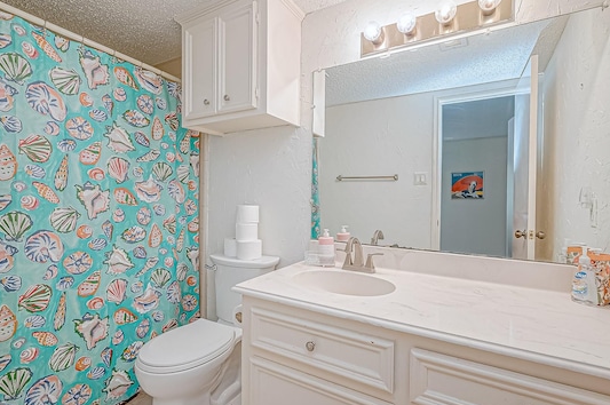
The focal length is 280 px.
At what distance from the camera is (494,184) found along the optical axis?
1197mm

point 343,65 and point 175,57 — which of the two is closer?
point 343,65

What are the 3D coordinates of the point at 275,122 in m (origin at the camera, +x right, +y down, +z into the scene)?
(-0.17, -0.45, 1.60)

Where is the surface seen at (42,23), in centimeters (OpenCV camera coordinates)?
(-121, -83, 131)

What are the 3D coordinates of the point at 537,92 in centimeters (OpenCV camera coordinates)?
(92, -44, 111)

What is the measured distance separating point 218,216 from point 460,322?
1.63 metres

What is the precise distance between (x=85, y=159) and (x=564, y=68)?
7.23 feet

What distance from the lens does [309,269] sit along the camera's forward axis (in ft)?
4.49

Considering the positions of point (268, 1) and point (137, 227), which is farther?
point (137, 227)

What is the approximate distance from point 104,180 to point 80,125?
298mm

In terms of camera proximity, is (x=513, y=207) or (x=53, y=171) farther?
(x=53, y=171)

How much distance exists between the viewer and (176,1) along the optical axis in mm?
1513

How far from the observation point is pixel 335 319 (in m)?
0.90

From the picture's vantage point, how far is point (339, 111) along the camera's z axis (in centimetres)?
153

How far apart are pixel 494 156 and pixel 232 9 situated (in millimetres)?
1444

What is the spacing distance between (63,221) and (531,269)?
2107 mm

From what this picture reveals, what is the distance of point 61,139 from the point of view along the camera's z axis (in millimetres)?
1401

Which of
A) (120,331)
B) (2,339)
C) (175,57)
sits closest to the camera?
(2,339)

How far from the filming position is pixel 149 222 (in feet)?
5.83

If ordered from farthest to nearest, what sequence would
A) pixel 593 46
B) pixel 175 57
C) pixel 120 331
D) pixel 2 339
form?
pixel 175 57 > pixel 120 331 > pixel 2 339 > pixel 593 46

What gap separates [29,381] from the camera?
131 centimetres

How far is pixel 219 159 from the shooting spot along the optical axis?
6.53ft

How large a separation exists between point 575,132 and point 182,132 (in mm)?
2085
